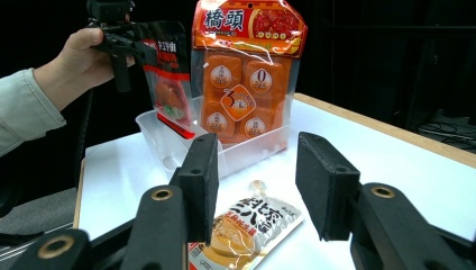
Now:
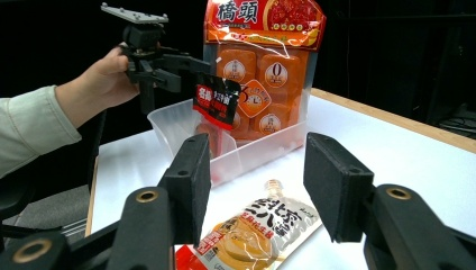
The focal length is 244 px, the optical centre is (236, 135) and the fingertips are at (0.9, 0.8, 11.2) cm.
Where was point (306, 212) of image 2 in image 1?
[287, 211]
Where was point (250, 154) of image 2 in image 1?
[236, 156]
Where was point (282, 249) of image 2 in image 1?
[264, 245]
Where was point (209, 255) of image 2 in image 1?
[195, 252]
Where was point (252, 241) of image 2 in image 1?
[236, 238]
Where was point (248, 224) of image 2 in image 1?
[233, 222]
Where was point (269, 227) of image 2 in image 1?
[253, 225]
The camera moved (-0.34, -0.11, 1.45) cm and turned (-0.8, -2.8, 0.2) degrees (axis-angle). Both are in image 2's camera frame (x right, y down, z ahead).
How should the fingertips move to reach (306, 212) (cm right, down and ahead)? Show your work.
In image 1: (287, 211)
Lens distortion: small
With the camera's turn undone = (287, 211) rotated by (0.8, 2.8, -0.2) degrees = (300, 208)
Disparity in x = 300 - 306 = -6 px, too small to triangulate
Depth ~ 27.2 cm
Right of the camera = (x - centre x) * depth / focal length = (306 - 236) * 27.2 / 244 = 7.8 cm
Down from the camera = (y - centre y) * depth / focal length = (212 - 135) * 27.2 / 244 = 8.6 cm
Offset = (right, down, depth) - fingertips = (7.8, 8.6, 27.2) - (0.9, 0.8, 11.2) = (6.9, 7.8, 16.0) cm
Between the fingers? no
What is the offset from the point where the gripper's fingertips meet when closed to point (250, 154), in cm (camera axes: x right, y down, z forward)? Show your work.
In image 1: (236, 156)
Lens distortion: small
With the camera's turn undone = (236, 156) rotated by (0.8, 2.8, -0.2) degrees = (248, 153)
Disparity in x = 248 - 250 = -2 px, too small to triangulate
Depth ~ 35.6 cm
Right of the camera = (x - centre x) * depth / focal length = (250 - 236) * 35.6 / 244 = 2.0 cm
Down from the camera = (y - centre y) * depth / focal length = (154 - 135) * 35.6 / 244 = 2.8 cm
Offset = (right, down, depth) - fingertips = (2.0, 2.8, 35.6) - (0.9, 0.8, 11.2) = (1.1, 2.0, 24.4) cm
Between the fingers? no
